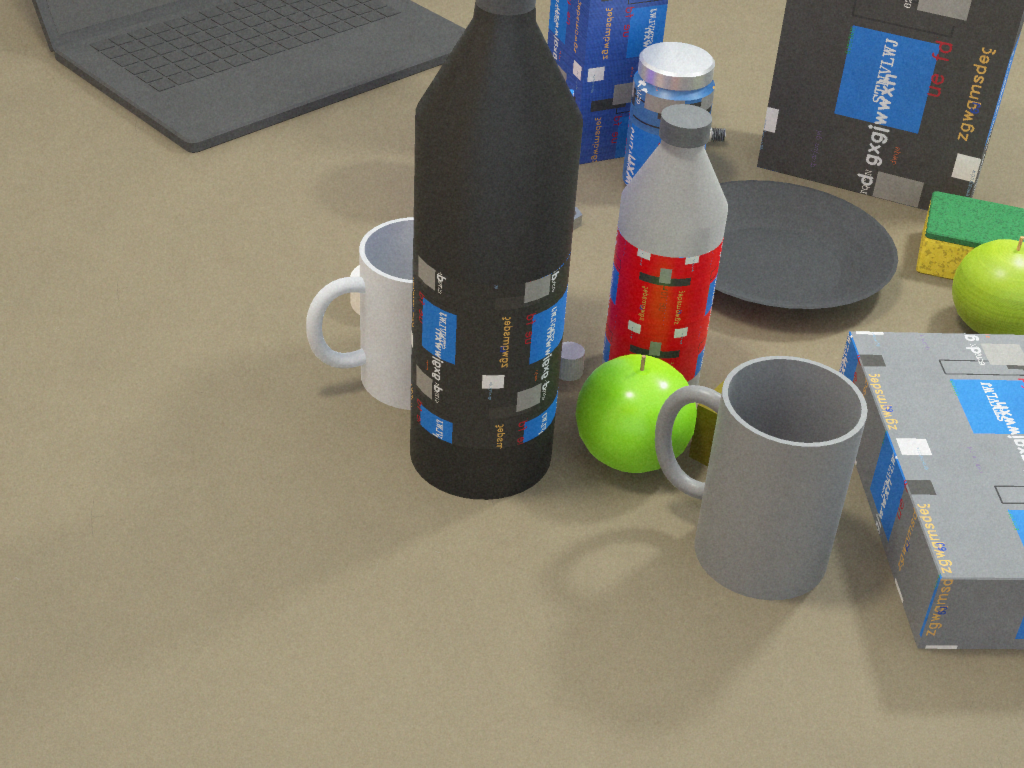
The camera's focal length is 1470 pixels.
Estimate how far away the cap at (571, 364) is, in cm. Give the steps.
Actual size ~ 2.6 cm
Endpoints: (570, 380), (574, 342)
Size in pixels = sqrt((574 - 570)**2 + (380 - 342)**2) = 38 px
Distance = focal length * actual size / size in pixels = 1470 * 2.6 / 38 = 100.6 cm
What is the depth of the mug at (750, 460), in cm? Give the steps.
Actual size ~ 13.2 cm
Endpoints: (718, 582), (778, 356)
Size in pixels = sqrt((778 - 718)**2 + (582 - 356)**2) = 234 px
Distance = focal length * actual size / size in pixels = 1470 * 13.2 / 234 = 82.9 cm
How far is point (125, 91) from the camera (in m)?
1.232
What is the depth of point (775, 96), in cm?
117.2
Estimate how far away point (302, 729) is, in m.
0.740
